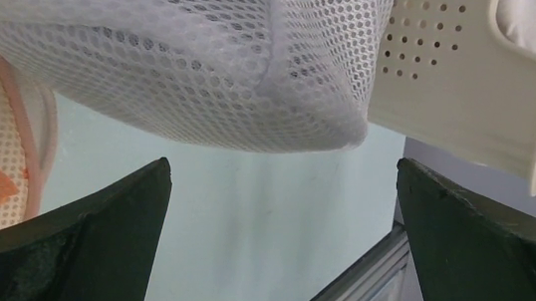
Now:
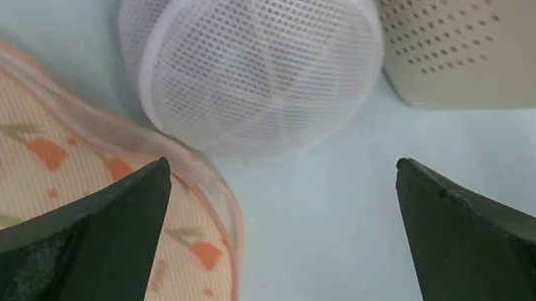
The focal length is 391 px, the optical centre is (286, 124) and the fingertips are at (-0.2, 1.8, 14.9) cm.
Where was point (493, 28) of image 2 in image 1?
[446, 55]
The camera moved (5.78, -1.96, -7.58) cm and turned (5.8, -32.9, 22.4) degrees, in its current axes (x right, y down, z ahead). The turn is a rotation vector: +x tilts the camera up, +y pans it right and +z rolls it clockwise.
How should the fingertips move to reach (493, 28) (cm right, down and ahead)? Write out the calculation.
Match in image 1: (446, 55)
Lens distortion: small
Without the rotation = (446, 55) rotated by (-5.8, 32.9, -22.4) degrees = (759, -74)
Disparity in x = 759 - 493 = 266 px
Pixels from centre = 759 - 286 = 473 px
Depth = (focal length * move right - pixels from centre * move ahead) / disparity = (391 * 5.78 - 473 * (-7.58)) / 266 = (2259.98 - (-3585.34)) / 266 = 5845.32 / 266 = 22.0 cm
Right of the camera: about 11.8 cm
Down from the camera: about -5.5 cm
Offset = (right, down, depth) - fingertips = (11.8, -5.5, 22.0) - (-0.2, 1.8, 14.9) = (12.0, -7.3, 7.1) cm
Between the fingers? no
